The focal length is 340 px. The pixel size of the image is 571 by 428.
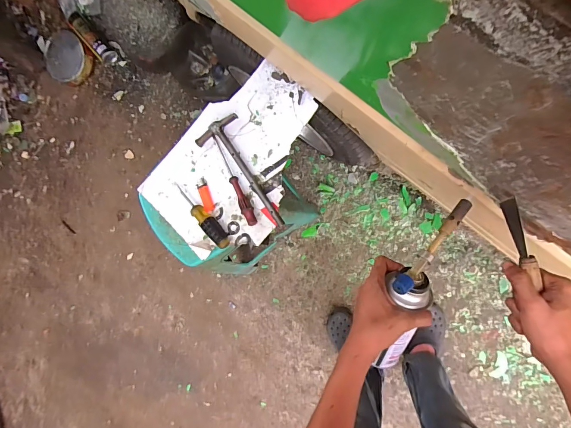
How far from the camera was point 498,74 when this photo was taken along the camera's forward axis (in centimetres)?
24.6

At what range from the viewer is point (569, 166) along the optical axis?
0.281m

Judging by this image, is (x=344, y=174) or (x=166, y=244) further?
(x=344, y=174)

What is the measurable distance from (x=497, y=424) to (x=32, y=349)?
5.475ft

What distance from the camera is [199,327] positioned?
123.7cm

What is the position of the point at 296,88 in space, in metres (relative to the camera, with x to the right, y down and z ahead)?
(0.022, -0.247, 0.675)

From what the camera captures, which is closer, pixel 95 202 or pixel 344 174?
pixel 344 174

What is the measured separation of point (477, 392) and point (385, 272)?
87.1 cm

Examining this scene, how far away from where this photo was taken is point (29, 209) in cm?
137.9

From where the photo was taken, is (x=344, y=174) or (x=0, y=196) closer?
(x=344, y=174)

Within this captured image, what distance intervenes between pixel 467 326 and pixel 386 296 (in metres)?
0.791

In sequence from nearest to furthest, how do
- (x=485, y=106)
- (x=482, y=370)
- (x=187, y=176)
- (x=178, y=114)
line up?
1. (x=485, y=106)
2. (x=187, y=176)
3. (x=482, y=370)
4. (x=178, y=114)

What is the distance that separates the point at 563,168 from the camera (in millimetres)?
288

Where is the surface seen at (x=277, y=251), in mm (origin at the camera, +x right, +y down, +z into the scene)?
(-28, 128, 1179)

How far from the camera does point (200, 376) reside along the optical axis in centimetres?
123.1

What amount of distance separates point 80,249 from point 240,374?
77.9cm

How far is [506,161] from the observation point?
13.65 inches

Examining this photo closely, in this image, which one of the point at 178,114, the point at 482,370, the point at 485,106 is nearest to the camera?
the point at 485,106

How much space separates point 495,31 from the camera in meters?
0.215

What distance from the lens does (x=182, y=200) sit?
740 mm

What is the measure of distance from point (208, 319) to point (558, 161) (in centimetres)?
115.5

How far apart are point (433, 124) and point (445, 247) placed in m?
0.791

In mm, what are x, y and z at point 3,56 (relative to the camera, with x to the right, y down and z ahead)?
(-1061, -593, 1291)
